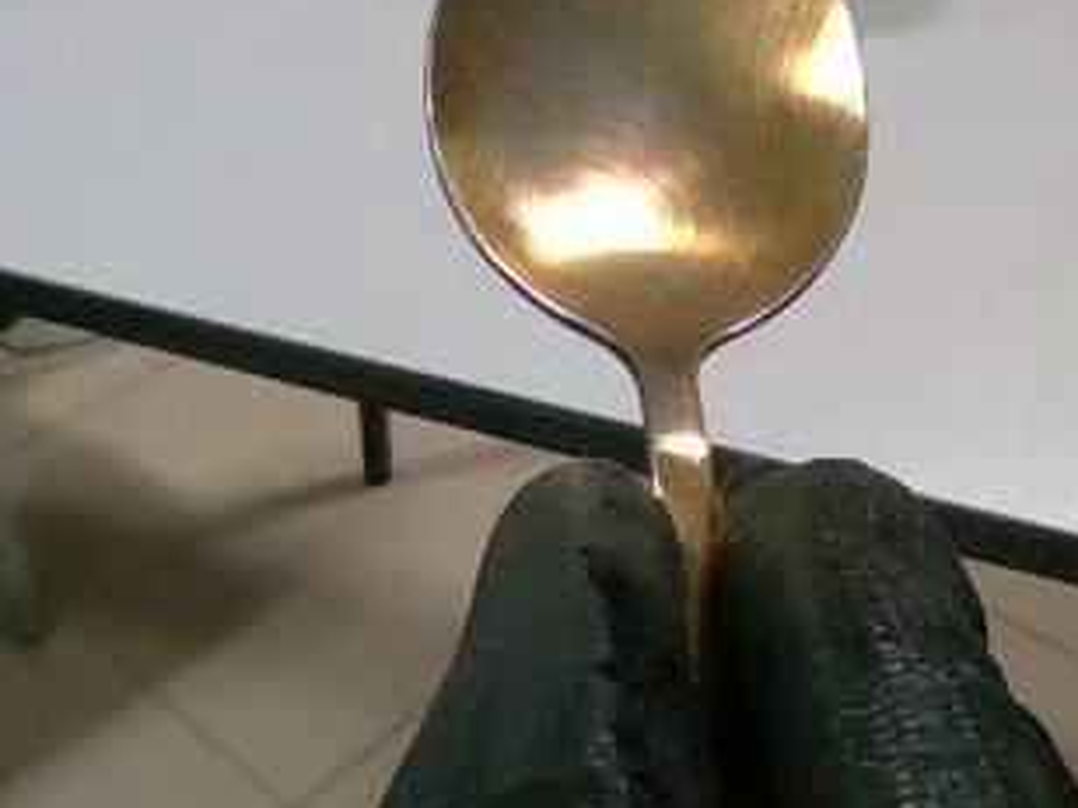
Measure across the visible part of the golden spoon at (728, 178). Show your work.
Physical span ~ 3.6 cm
Endpoints: (514, 286), (867, 109)
Span in the image = sqrt((867 - 514)**2 + (286 - 109)**2) = 395 px
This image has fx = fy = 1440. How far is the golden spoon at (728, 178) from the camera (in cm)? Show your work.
Depth = focal length * physical span / span in the image = 1440 * 3.6 / 395 = 13.1 cm
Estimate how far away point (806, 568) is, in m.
0.081
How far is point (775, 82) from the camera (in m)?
0.128
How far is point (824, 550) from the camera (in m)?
0.082
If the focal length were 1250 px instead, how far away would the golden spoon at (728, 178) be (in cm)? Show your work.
Depth = focal length * physical span / span in the image = 1250 * 3.6 / 395 = 11.4 cm
